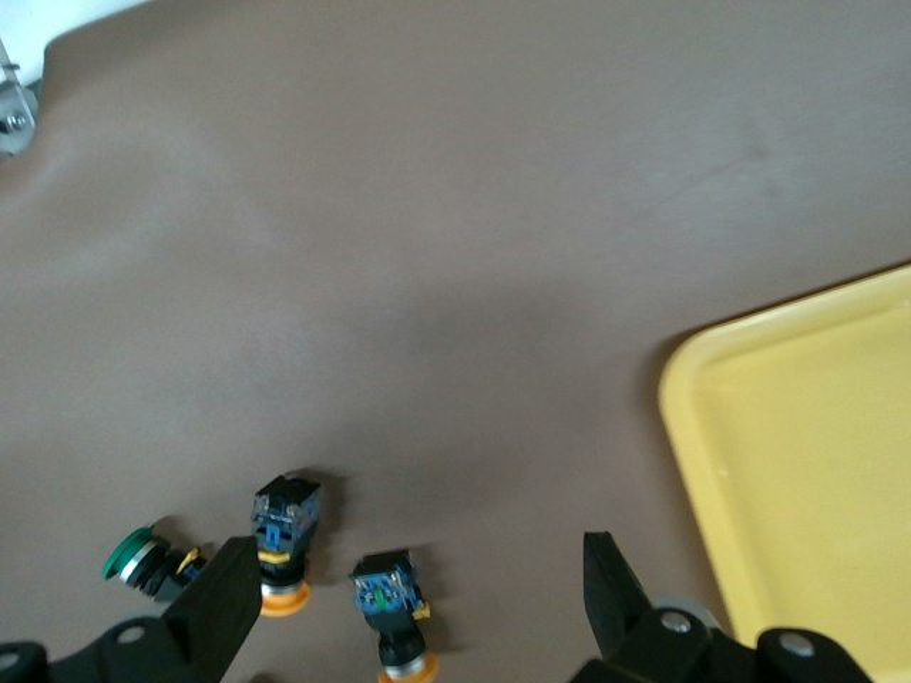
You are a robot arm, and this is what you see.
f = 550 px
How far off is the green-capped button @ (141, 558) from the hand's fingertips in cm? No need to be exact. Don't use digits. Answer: twenty-nine centimetres
